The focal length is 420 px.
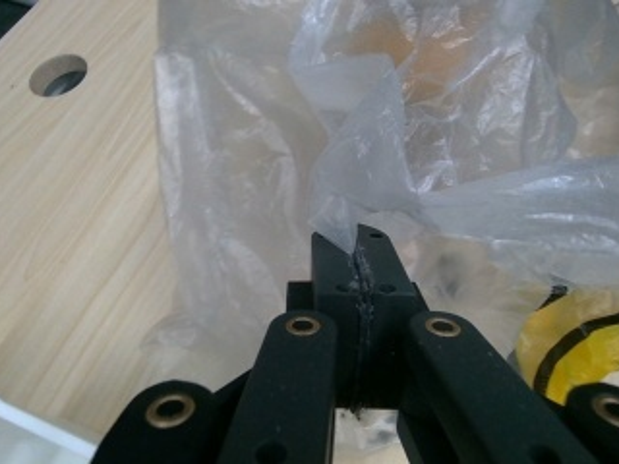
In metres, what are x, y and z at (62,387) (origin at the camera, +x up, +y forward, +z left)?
(-0.088, 0.235, 0.139)

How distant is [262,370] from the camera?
0.062 m

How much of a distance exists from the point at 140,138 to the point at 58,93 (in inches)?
4.02

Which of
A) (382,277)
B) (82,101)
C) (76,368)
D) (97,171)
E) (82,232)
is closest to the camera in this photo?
(382,277)

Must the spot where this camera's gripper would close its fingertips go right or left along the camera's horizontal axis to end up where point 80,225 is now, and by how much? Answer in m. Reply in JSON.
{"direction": "left", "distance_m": 0.164}

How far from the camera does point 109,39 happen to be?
14.53 inches

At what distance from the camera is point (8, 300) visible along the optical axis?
0.859 feet

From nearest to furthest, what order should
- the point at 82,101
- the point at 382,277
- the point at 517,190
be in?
the point at 382,277
the point at 517,190
the point at 82,101

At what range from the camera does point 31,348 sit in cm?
24.6

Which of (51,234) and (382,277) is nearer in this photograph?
(382,277)

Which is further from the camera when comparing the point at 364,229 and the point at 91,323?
the point at 91,323

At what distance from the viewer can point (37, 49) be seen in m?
0.371

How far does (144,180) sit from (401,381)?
0.262 meters

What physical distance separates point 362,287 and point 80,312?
0.228 meters

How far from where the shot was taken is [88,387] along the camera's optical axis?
0.766 feet

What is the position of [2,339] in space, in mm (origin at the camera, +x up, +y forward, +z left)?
(-65, 250, 184)

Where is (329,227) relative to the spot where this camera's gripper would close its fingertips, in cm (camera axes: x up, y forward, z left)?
(0.9, 0.7, 0.4)

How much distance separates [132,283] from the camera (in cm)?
26.1

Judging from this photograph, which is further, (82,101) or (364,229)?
(82,101)

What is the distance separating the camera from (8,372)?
24.1 centimetres

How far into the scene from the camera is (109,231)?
0.279 m

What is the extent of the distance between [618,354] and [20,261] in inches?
13.52

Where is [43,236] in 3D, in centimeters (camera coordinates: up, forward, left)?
(-0.3, 28.1, 17.9)

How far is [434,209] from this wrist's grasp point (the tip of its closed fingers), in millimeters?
31

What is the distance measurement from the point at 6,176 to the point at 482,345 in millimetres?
352

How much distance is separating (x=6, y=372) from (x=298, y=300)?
0.238 meters

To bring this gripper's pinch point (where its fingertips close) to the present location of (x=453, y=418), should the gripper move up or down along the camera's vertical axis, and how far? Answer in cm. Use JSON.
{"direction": "down", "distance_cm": 1.7}
